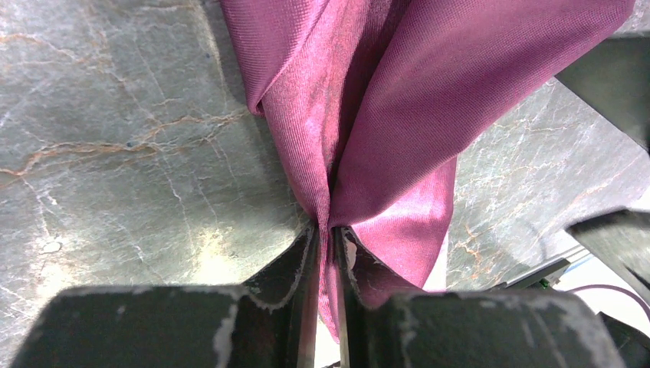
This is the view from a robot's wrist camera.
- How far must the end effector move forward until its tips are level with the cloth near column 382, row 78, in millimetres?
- 16 millimetres.
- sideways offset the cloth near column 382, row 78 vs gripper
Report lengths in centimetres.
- 1.9 centimetres to the right.
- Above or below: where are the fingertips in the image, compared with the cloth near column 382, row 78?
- Below.
